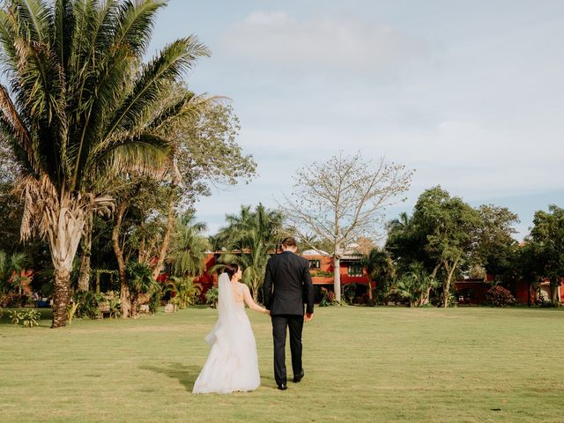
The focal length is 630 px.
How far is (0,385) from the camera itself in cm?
860

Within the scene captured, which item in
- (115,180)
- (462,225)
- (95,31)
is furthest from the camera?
(462,225)

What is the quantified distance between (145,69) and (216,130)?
909cm

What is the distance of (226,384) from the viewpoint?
26.2 feet

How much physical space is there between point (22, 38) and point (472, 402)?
678 inches

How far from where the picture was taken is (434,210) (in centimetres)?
4841

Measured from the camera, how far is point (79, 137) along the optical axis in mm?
20516

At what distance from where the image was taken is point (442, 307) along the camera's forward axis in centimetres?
4678

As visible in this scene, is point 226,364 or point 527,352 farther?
point 527,352

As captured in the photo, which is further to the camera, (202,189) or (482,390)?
(202,189)

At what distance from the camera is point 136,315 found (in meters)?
29.6

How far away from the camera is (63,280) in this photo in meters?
21.1

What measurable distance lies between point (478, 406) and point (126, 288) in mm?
24327

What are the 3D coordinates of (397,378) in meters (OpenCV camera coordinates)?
(1.69, 2.45, 9.20)

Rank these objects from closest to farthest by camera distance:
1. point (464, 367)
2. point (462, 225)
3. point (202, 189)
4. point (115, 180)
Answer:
point (464, 367) → point (115, 180) → point (202, 189) → point (462, 225)

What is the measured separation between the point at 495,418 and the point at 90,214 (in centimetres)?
1966

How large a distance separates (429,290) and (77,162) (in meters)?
36.5

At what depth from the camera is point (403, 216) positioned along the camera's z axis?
5653cm

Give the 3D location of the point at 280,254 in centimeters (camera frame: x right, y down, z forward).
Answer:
(-2, 59, 866)

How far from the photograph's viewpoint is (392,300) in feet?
178

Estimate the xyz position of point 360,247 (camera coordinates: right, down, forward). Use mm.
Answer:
(6376, 2885, 50594)

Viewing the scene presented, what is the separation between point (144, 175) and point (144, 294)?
7.32m

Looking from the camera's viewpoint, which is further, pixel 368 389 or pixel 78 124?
pixel 78 124
